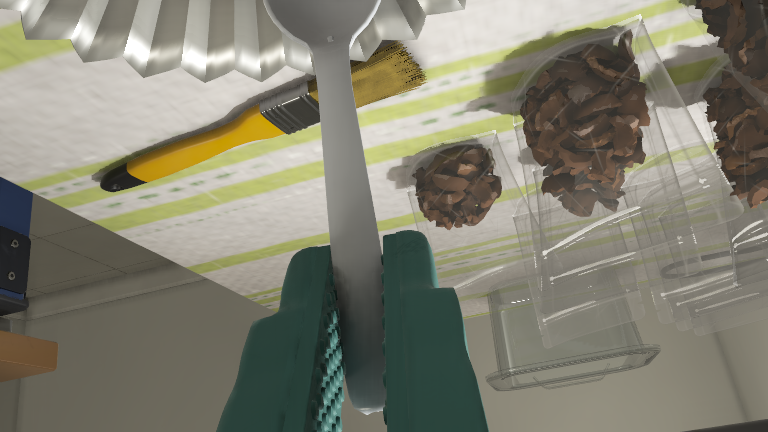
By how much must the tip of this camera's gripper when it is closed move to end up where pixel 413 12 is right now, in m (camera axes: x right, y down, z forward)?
(0.015, -0.085, 0.062)

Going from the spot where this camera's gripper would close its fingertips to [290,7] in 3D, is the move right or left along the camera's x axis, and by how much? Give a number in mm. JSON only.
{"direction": "left", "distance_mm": 23}

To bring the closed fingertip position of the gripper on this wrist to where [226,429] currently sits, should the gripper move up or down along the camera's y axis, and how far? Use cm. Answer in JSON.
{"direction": "down", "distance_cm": 1.8}

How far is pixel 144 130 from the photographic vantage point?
0.318 m

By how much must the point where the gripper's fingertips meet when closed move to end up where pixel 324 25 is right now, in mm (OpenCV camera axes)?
(-12, -69, 24)

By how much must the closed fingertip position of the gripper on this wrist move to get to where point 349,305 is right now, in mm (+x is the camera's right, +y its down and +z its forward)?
(-3, 6, -15)

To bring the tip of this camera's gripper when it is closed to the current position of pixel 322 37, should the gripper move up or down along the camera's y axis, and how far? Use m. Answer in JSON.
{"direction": "up", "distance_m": 0.064}

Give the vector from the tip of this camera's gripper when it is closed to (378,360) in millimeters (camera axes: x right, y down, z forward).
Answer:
(3, 17, -20)

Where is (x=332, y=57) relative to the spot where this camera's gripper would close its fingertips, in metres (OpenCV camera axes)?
(-0.009, -0.056, 0.011)

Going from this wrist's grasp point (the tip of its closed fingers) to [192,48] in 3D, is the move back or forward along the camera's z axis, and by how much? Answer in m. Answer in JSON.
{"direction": "forward", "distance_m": 0.068}

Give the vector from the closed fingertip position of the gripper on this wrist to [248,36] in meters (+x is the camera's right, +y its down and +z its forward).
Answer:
(-0.045, -0.080, 0.072)

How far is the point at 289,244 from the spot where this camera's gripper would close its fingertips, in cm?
34.5

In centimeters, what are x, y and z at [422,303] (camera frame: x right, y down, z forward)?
(0.7, 1.6, 11.5)

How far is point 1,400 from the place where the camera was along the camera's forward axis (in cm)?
244.4

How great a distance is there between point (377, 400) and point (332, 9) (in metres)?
0.112

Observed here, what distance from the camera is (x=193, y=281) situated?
98.00 inches

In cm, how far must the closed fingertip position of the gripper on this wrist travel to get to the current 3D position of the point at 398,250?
1.8

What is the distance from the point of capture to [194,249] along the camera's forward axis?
1.548 ft
